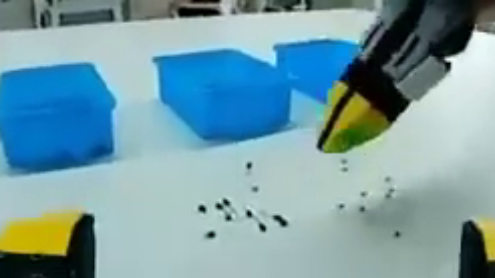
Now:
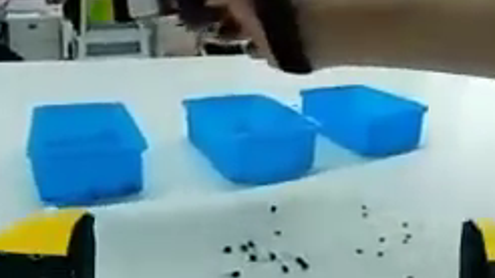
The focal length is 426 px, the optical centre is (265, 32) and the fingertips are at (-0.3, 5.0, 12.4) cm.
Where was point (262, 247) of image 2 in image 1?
[238, 205]
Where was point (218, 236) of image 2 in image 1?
[192, 195]
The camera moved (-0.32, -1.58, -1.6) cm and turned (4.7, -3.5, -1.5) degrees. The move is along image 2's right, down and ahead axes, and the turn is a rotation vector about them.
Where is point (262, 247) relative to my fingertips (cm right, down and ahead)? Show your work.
Match in image 1: (238, 205)
Lens distortion: too large to triangulate
Estimated depth ≈ 30.9 cm
Right of the camera ≈ -0.2 cm
Down from the camera ≈ 17.1 cm
Offset = (right, down, depth) − fingertips = (-0.2, 17.1, 30.9) − (-0.3, 5.0, 12.4) = (0.1, 12.1, 18.5) cm
Between the fingers? no
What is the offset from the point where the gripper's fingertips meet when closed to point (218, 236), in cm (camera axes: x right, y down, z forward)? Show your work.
Match in image 1: (192, 195)
Lens distortion: too large to triangulate
Estimated depth ≈ 32.2 cm
Right of the camera ≈ -3.9 cm
Down from the camera ≈ 16.9 cm
Offset = (right, down, depth) − fingertips = (-3.9, 16.9, 32.2) − (-0.3, 5.0, 12.4) = (-3.6, 11.9, 19.8) cm
Between the fingers? no
